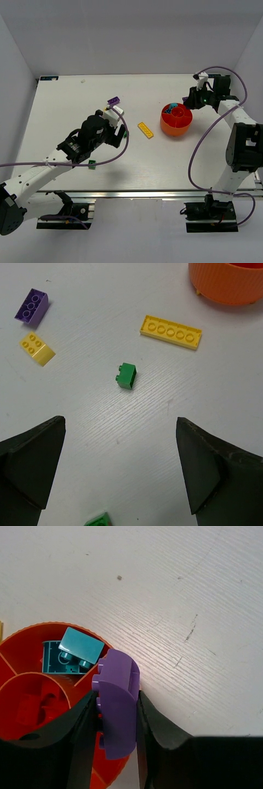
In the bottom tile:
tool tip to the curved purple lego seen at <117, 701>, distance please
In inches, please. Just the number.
1

